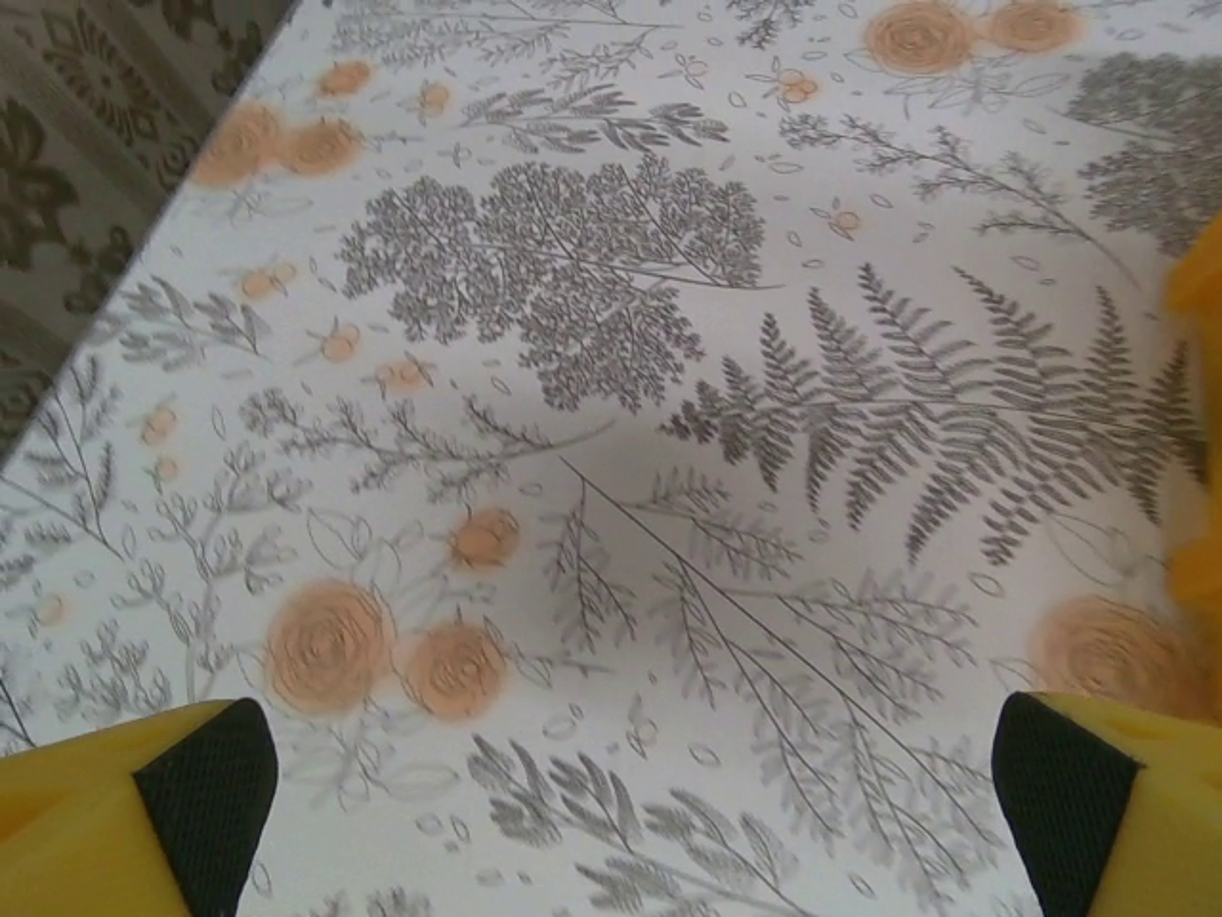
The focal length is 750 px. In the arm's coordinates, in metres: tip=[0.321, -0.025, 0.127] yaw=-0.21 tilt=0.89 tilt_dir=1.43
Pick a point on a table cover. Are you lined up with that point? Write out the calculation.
Table cover: pixel (631, 409)
Going straight down, the gripper lands at: (669, 771)
Gap right in the picture ≈ -0.008 m
Gap up in the picture ≈ 0.107 m
Picture right, in the arm's axes = (cos(yaw), sin(yaw)) = (cos(-0.21), sin(-0.21)) = (0.978, -0.208)
Picture up, in the arm's axes = (-sin(yaw), cos(yaw)) = (0.208, 0.978)
Move = gap right × picture right + gap up × picture up = -0.008 × (0.978, -0.208) + 0.107 × (0.208, 0.978) = (0.014, 0.106) m
Target = tip + move = (0.321, -0.025) + (0.014, 0.106) = (0.335, 0.081) m
Length of the move = √(0.014² + 0.106²) = 0.107 m
Lined up (within 0.02 m)? 0.107 ≥ 0.02, so no
